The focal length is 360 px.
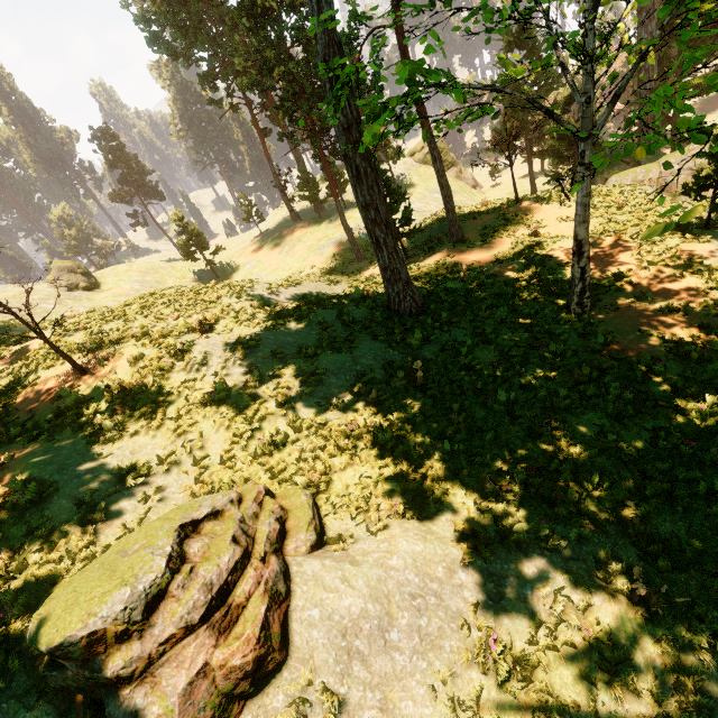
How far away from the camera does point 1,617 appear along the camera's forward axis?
18.0ft

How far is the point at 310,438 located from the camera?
8320 millimetres

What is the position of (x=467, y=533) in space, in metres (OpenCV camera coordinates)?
(1.86, 3.00, 6.16)

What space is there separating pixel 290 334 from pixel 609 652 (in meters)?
10.4

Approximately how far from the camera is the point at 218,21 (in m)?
38.2

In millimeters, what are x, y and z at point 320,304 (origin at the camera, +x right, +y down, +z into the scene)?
(-1520, -2137, 14102)

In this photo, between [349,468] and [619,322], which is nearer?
[349,468]

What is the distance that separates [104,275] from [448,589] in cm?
4987

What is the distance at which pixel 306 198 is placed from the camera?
4356 centimetres

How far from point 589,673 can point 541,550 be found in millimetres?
1533

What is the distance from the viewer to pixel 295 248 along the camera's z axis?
42.2 m

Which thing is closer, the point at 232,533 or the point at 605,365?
the point at 232,533

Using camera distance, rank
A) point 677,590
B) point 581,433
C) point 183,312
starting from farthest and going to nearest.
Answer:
point 183,312
point 581,433
point 677,590

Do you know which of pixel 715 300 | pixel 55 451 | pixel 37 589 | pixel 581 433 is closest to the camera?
pixel 37 589

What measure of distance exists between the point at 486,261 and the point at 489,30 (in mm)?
14170

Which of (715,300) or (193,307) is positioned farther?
(193,307)

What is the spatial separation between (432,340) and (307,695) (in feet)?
29.5

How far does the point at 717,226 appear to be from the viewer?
13500mm

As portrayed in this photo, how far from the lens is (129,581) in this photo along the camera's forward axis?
4047mm

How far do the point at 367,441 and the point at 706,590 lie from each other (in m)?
5.89

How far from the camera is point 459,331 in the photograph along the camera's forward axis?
11.9 m

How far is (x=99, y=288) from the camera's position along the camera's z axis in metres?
39.6

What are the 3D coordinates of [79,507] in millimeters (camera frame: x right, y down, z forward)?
(-5455, 2897, 6996)
